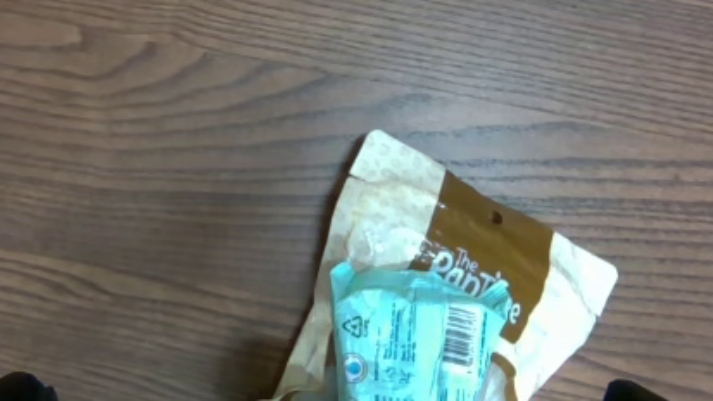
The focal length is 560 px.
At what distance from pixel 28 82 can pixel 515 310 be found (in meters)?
0.274

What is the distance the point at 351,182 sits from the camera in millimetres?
269

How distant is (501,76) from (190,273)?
0.637 feet

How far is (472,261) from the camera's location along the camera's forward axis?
0.876ft

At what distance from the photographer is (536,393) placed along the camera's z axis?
30.4 centimetres

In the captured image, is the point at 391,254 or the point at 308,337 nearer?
the point at 391,254

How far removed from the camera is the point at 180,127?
29.1 cm

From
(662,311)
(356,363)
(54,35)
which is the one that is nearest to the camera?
(356,363)

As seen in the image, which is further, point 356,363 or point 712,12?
point 712,12

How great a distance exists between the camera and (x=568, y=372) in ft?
1.001

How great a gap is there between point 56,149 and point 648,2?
324mm

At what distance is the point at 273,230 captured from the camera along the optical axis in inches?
11.57

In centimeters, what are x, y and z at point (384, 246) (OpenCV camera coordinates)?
(1.2, 2.1, 26.2)

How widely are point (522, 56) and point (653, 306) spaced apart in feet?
0.494

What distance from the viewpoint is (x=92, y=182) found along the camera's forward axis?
287mm

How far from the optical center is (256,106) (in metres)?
0.294

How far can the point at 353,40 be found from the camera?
29.8 centimetres

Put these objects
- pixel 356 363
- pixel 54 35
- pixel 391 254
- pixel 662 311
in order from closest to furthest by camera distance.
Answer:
pixel 356 363 → pixel 391 254 → pixel 54 35 → pixel 662 311

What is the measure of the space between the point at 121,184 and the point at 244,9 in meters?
0.113

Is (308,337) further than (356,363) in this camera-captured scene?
Yes

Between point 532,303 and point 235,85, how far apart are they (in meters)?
0.186

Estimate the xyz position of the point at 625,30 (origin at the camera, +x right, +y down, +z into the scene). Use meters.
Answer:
(0.142, -0.090, 0.308)

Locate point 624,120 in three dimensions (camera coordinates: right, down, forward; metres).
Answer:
(0.141, -0.042, 0.308)
